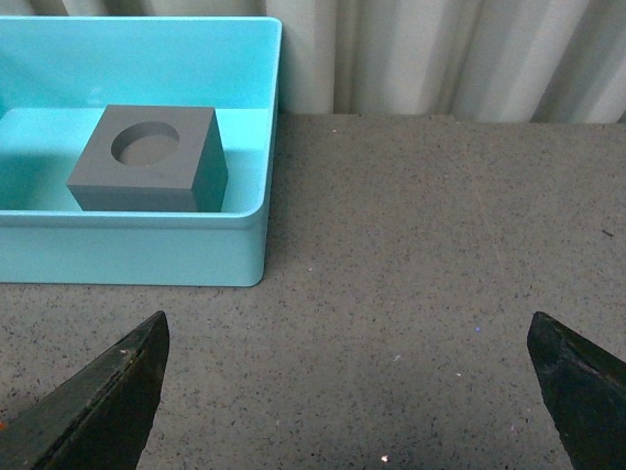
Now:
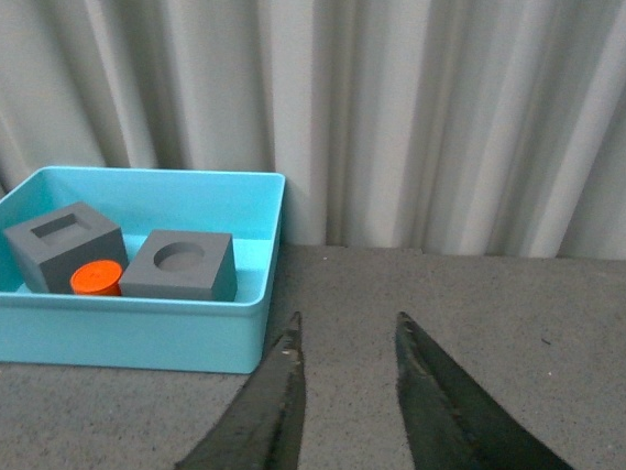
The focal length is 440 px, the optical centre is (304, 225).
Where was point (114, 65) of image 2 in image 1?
out of view
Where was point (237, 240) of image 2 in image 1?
[222, 111]
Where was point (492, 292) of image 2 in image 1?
[541, 170]
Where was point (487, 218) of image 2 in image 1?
[544, 73]
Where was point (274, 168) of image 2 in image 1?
[265, 11]
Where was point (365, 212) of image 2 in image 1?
[385, 69]
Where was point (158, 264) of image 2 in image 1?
[119, 156]
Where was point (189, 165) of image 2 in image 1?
[149, 9]
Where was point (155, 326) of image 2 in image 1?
[122, 242]
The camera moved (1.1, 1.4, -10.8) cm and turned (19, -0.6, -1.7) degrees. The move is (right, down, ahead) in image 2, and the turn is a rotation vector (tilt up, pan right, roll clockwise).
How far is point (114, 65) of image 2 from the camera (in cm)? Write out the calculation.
Same point in image 1: out of view, so can't triangulate
Estimated depth ≈ 48.3 cm
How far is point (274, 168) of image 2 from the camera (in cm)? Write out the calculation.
Same point in image 1: (265, 11)
Lens distortion: small
Corrected for the turn = (265, 11) rotated by (-19, 0.6, 1.7) degrees = (277, 171)
Shift in x = 277 − 274 = 3 px, too small to triangulate
Estimated depth ≈ 58.6 cm
